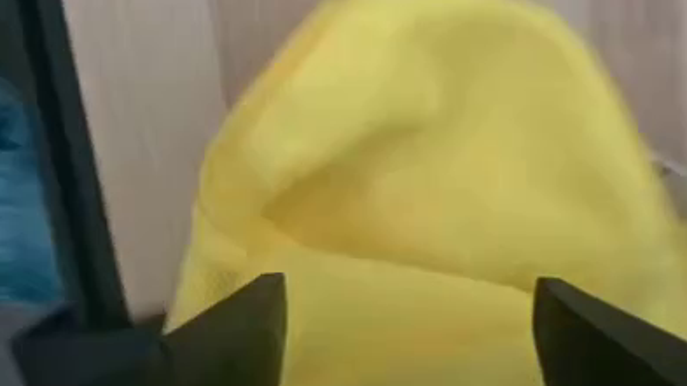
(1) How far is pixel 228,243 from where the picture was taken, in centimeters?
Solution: About 16.2 cm from the camera.
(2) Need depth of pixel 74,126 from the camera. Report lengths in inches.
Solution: Pixel 74,126 sits about 7.3 in away.
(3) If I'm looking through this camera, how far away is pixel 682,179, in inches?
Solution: Looks like 6.9 in.
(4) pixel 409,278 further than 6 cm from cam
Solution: Yes.
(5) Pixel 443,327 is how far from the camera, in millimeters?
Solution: Approximately 158 mm.
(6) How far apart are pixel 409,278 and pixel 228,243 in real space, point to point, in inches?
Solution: 2.1 in
